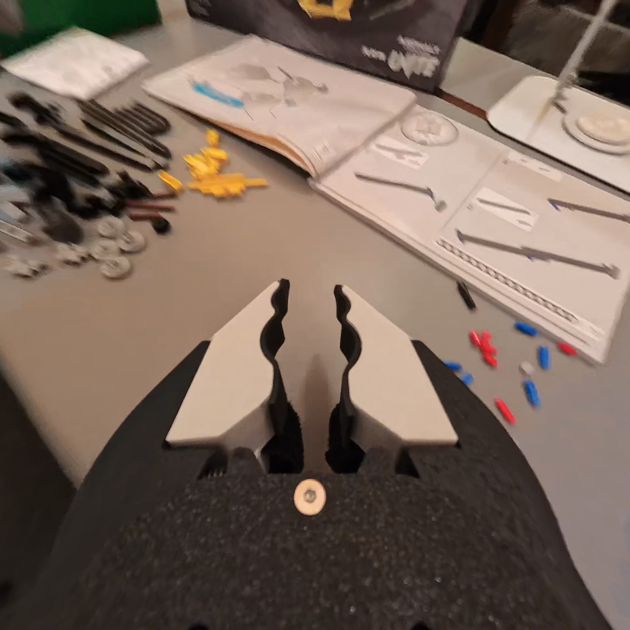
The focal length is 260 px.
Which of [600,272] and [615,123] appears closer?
[600,272]

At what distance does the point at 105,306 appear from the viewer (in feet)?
0.622

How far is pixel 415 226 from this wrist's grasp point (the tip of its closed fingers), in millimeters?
137

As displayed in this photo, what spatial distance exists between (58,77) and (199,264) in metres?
0.310

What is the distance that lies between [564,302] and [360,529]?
0.829ft

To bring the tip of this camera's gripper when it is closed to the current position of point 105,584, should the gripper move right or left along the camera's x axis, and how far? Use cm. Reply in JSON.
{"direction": "left", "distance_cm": 3.1}

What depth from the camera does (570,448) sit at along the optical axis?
16.6 cm

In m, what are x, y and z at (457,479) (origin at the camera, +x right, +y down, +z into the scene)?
(0.030, 0.035, 0.056)

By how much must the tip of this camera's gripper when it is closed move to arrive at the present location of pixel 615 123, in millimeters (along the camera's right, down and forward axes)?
(350, -207, 155)

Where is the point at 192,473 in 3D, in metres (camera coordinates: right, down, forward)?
(-0.026, 0.034, 0.057)

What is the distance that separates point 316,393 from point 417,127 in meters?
0.308

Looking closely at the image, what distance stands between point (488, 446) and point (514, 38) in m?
3.118

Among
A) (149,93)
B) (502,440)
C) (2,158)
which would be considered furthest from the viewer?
(149,93)

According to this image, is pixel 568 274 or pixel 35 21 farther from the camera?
pixel 35 21

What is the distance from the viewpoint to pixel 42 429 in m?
0.154

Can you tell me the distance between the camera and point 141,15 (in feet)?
1.200

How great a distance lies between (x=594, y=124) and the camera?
0.999 ft

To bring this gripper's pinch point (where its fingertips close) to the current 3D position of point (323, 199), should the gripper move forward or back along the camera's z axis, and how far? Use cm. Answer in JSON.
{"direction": "forward", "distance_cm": 9.6}

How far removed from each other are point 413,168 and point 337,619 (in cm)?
31.2

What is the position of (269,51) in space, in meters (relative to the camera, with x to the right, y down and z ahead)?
(-0.063, -0.362, 0.362)

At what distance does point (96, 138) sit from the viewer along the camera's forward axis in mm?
258

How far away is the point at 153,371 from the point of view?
172mm

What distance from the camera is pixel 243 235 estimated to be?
0.737 ft

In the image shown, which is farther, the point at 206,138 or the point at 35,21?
the point at 35,21

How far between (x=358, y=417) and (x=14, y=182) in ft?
1.171

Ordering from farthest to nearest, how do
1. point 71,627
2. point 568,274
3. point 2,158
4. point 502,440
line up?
1. point 2,158
2. point 568,274
3. point 502,440
4. point 71,627

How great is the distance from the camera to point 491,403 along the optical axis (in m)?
0.175
